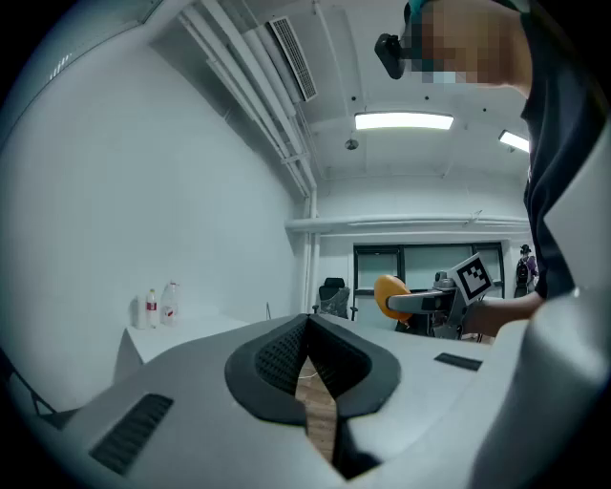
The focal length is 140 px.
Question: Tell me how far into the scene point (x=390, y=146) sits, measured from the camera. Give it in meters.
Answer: about 2.175 meters

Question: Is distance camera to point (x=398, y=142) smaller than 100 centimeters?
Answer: no

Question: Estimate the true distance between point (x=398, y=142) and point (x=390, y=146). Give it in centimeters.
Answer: about 16.0 centimeters

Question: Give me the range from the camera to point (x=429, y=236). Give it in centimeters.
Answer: about 240.1 centimeters

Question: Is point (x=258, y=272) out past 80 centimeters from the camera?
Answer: yes

